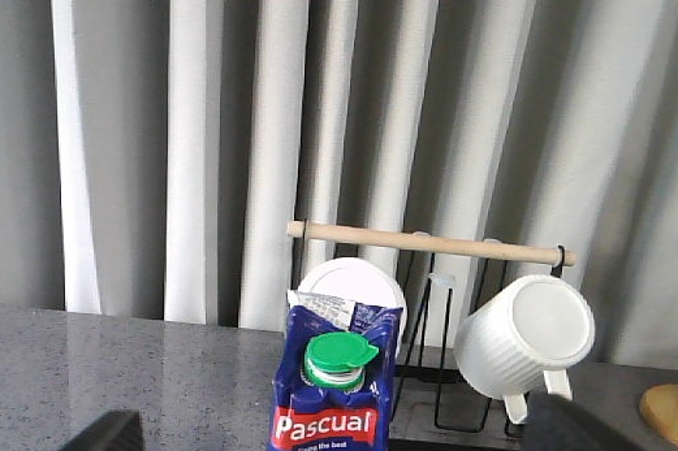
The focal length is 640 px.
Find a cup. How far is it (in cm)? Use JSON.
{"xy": [531, 332], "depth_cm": 47.5}
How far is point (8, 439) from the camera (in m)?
0.503
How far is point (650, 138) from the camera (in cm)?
69.5
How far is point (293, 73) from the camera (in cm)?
61.7
